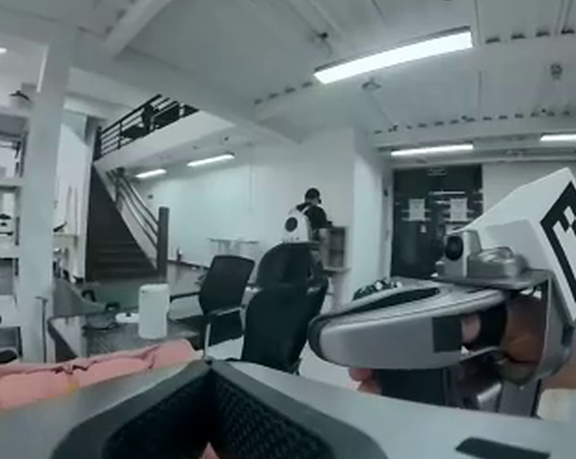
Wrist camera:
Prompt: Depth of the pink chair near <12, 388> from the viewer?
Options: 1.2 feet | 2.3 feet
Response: 1.2 feet

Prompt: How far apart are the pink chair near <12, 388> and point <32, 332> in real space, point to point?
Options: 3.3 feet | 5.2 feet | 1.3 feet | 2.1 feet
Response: 5.2 feet

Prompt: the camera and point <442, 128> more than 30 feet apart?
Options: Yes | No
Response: No

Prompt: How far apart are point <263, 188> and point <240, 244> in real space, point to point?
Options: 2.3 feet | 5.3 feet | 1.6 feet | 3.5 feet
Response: 3.5 feet

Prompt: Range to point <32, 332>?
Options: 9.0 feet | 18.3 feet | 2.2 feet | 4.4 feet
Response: 4.4 feet

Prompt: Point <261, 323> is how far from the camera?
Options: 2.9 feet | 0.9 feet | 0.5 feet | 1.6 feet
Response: 2.9 feet

